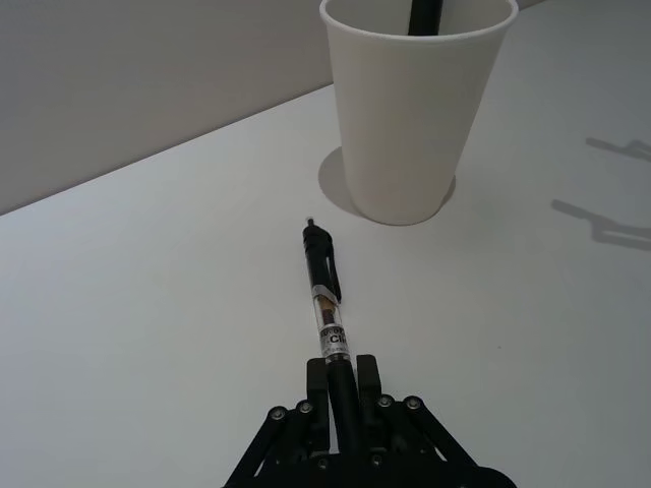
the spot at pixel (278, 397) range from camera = 156 mm
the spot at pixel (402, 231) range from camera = 229 mm
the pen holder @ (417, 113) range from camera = 177 mm
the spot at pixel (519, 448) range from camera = 141 mm
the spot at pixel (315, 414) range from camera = 141 mm
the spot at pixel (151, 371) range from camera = 164 mm
